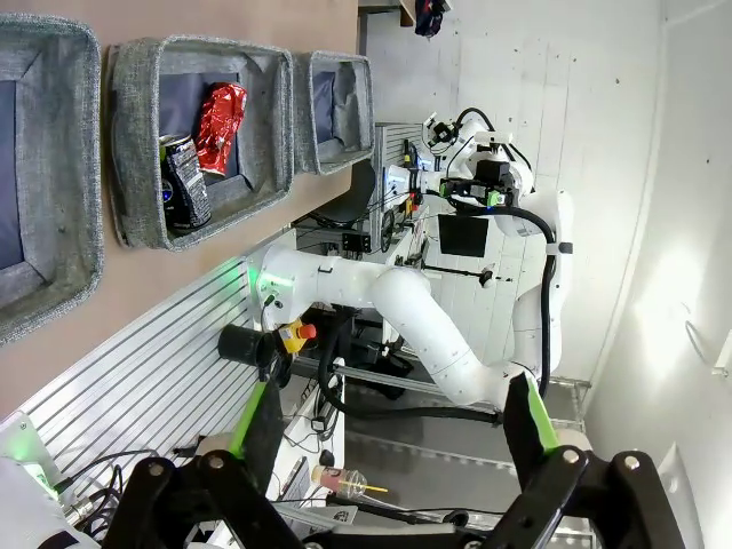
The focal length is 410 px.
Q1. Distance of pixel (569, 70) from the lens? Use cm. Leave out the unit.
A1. 277.7

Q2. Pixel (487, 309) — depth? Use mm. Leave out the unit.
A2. 3709

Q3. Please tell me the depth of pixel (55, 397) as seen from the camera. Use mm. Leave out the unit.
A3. 449

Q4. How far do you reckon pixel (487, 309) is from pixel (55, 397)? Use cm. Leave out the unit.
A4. 360.5

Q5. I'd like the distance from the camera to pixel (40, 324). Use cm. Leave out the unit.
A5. 24.0

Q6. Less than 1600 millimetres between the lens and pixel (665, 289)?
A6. no

